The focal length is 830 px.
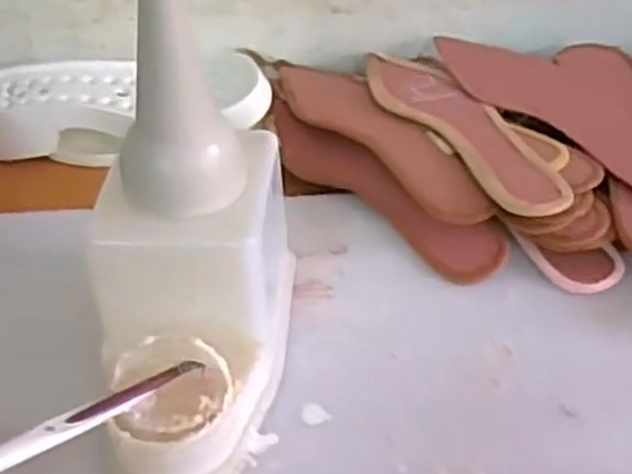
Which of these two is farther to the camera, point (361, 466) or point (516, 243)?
point (516, 243)

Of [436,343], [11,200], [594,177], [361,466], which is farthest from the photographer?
[11,200]

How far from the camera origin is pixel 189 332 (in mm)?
476

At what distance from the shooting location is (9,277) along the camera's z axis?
2.033ft

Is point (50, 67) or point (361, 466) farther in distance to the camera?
point (50, 67)

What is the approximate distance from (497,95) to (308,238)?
7.91 inches

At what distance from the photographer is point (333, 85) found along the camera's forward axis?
0.703 metres

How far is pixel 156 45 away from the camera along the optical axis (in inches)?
16.47

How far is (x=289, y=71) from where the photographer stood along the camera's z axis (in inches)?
28.74

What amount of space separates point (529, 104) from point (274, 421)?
335 millimetres

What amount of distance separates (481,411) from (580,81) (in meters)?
0.318

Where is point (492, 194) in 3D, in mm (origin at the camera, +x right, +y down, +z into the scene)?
(121, -29, 573)

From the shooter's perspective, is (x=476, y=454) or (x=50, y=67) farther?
(x=50, y=67)

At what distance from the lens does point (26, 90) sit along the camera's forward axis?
0.705 meters

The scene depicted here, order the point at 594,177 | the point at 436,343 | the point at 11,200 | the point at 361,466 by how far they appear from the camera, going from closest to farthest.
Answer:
the point at 361,466 → the point at 436,343 → the point at 594,177 → the point at 11,200

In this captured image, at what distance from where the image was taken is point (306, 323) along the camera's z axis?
21.40 inches

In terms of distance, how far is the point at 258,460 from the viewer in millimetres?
468

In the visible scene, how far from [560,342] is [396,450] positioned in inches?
5.13

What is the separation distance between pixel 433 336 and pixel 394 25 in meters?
0.323

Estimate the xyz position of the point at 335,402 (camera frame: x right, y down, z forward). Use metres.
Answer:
(0.012, 0.098, 0.495)

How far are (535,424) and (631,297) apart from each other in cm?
12.5

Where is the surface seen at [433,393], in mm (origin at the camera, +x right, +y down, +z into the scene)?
(70, 93, 497)

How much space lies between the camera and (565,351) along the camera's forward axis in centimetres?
51.5
